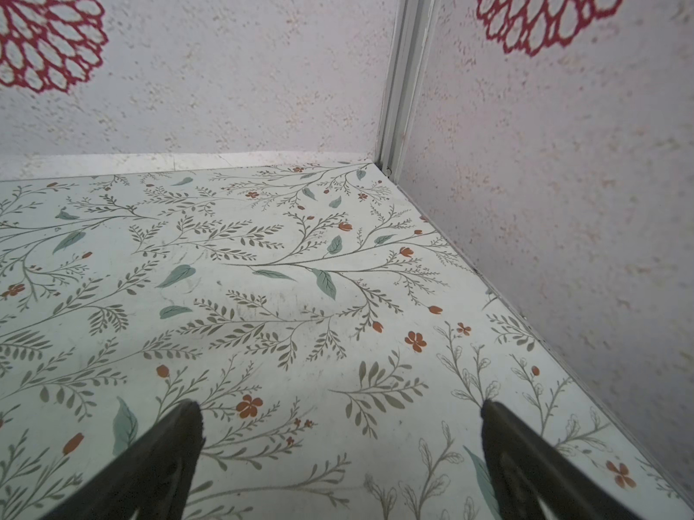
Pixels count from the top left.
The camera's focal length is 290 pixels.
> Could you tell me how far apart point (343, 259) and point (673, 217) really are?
Around 9.9 in.
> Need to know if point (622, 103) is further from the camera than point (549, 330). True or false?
False.
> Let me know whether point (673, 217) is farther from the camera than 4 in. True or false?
True.
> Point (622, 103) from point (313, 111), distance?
Around 14.4 in.
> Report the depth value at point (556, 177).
Around 10.9 in.
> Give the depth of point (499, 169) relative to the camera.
Around 13.0 in.
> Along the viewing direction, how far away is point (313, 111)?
Around 17.8 in.
